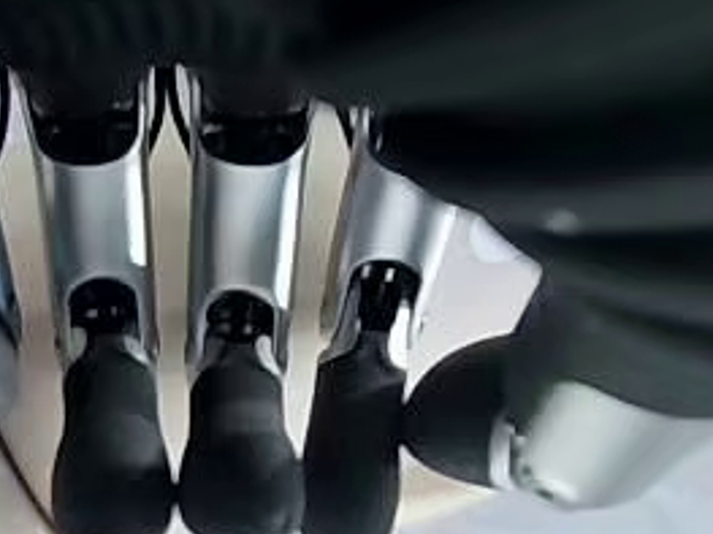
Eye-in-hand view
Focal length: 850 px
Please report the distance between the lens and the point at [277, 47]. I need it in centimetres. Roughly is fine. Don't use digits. Seven centimetres.
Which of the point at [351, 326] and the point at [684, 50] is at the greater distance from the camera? The point at [351, 326].
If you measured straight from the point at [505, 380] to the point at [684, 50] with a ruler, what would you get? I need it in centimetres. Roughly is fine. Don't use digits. Six centimetres.
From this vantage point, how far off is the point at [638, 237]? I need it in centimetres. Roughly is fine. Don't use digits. Seven centimetres.
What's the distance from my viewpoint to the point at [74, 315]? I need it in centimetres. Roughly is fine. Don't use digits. Thirteen centimetres.
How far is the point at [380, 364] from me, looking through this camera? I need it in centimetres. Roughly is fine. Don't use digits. Thirteen centimetres.
